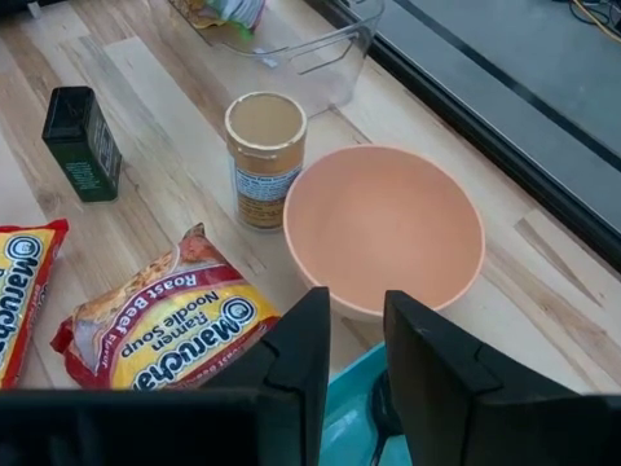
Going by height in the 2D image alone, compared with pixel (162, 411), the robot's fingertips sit higher.
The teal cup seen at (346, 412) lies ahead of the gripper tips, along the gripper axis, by 138 mm.
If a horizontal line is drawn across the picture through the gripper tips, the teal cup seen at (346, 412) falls below it.
